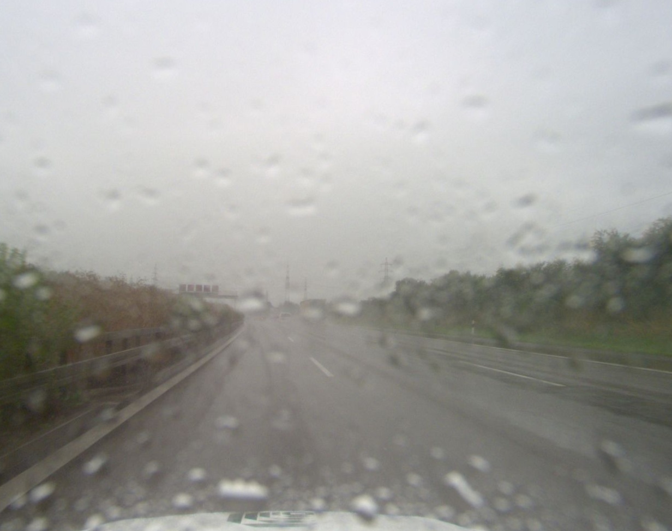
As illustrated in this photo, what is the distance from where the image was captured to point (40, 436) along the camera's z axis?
18.2ft

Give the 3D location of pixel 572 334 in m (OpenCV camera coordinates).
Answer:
(12.48, 3.85, 30.62)

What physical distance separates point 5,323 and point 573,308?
110 feet

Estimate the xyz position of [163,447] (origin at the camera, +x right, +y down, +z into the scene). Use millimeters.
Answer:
(-2026, 2104, 5788)

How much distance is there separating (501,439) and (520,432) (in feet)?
1.80

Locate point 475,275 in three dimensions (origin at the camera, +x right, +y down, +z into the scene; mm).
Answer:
(12901, 1216, 53715)

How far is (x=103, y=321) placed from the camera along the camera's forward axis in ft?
36.0

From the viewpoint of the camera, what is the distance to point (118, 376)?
11.4m

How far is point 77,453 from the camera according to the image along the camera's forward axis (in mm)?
5386

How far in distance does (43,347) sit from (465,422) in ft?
19.6

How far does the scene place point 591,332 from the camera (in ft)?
97.9

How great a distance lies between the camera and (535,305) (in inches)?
1493

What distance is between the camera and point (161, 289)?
60.1 feet

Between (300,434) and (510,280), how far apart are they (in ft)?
139

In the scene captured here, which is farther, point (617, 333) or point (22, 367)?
point (617, 333)

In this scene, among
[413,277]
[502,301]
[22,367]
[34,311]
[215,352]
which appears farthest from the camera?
[413,277]

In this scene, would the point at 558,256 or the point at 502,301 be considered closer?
the point at 558,256

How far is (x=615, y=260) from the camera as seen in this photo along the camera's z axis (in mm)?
32554

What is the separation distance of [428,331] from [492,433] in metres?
39.3

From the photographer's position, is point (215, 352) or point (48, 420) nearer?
point (48, 420)

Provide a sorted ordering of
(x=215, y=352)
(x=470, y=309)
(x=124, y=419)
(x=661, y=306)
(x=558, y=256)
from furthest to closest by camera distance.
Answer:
(x=470, y=309) > (x=558, y=256) > (x=661, y=306) > (x=215, y=352) > (x=124, y=419)

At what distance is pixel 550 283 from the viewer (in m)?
40.5

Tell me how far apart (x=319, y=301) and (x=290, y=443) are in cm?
7323
